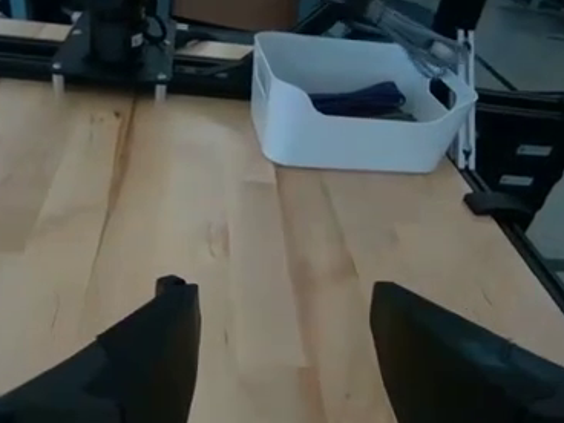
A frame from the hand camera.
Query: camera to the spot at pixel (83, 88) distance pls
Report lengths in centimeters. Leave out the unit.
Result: 52.6
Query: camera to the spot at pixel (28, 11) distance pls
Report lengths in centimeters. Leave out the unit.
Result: 209.6
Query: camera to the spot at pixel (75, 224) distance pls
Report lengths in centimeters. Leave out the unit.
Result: 35.1
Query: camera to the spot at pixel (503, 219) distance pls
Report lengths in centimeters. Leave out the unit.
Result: 46.0
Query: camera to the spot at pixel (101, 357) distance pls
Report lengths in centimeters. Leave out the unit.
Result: 6.7
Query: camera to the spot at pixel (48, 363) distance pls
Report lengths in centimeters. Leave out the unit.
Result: 25.8
